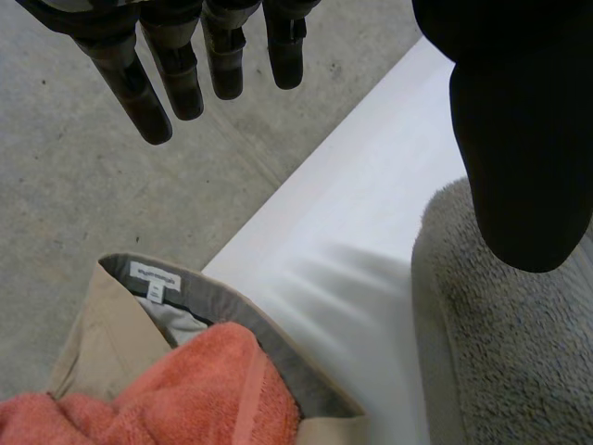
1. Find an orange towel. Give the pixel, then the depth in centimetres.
(168, 389), 24.4cm
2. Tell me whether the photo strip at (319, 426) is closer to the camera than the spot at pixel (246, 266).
Not in frame
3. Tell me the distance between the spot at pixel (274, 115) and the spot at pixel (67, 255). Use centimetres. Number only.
36.1
